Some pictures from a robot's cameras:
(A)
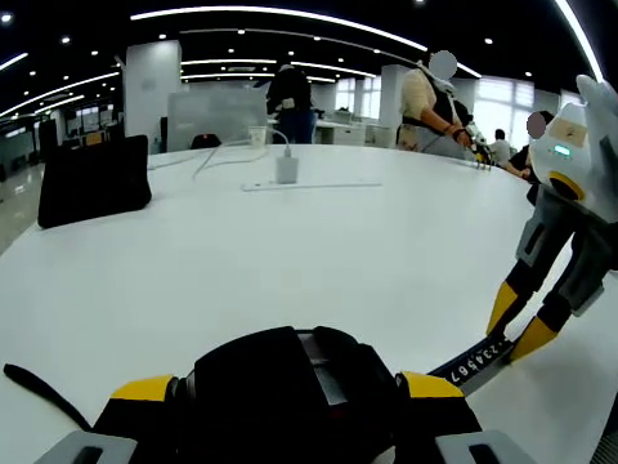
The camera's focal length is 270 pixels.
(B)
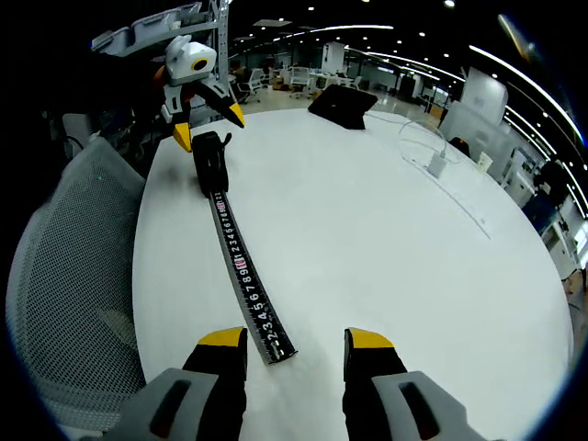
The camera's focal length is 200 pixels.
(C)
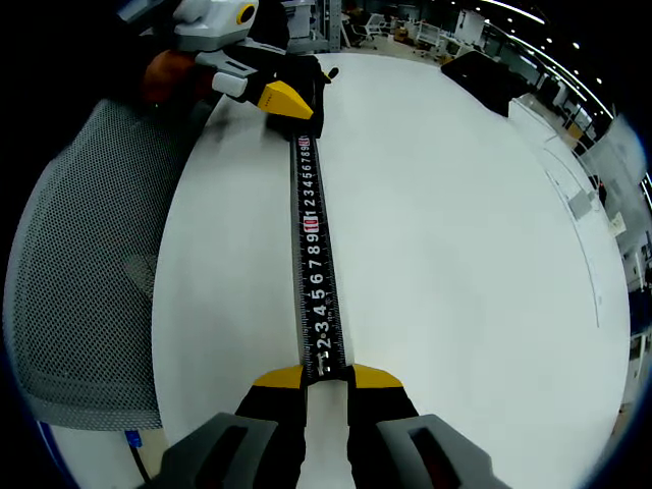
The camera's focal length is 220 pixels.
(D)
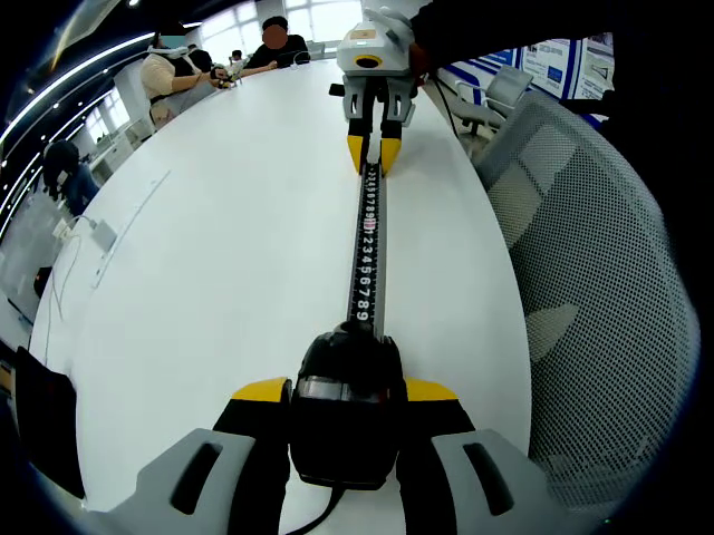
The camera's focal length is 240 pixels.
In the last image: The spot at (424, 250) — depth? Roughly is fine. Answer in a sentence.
It's 8 inches away.

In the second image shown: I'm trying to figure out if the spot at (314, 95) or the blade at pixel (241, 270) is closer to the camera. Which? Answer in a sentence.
The closer one is the blade at pixel (241, 270).

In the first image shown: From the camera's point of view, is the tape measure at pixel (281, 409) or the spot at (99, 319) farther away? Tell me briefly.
Looks like the spot at (99, 319).

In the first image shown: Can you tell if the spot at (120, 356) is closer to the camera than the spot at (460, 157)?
yes

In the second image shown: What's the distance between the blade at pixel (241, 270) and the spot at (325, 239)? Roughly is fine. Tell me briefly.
Straight line: 4 inches.

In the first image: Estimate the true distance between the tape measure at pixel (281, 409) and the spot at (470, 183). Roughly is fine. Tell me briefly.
About 37 inches, straight-line.

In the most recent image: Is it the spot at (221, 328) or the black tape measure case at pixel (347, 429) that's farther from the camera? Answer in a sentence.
I think the spot at (221, 328).

